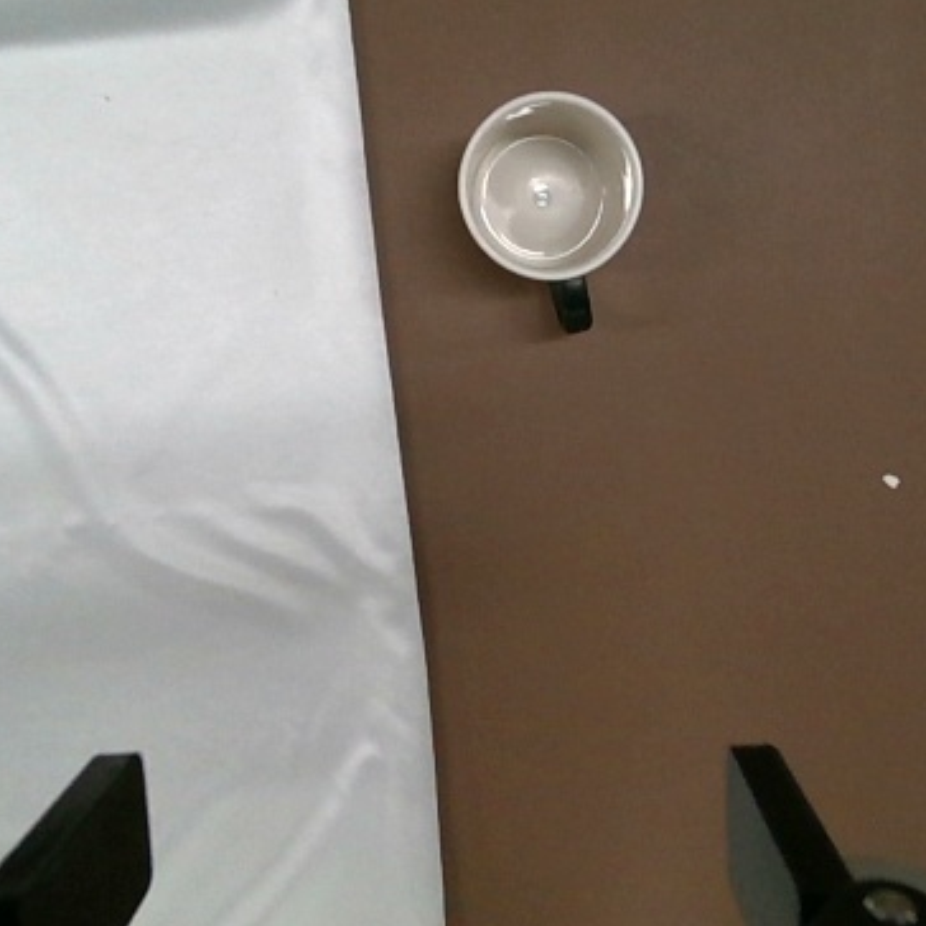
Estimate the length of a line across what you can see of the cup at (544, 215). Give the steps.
Physical size ~ 10.3 cm
Edges: (499, 262), (625, 132)
Size in the image = sqrt((625 - 499)**2 + (262 - 132)**2) = 181 px
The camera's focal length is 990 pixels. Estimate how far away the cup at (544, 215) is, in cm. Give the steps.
Depth = focal length * physical size / size in the image = 990 * 10.3 / 181 = 56.3 cm
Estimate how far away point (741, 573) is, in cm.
62.2
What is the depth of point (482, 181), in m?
0.58
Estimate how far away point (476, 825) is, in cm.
64.5
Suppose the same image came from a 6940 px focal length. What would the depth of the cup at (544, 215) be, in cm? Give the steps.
Depth = focal length * physical size / size in the image = 6940 * 10.3 / 181 = 394.9 cm
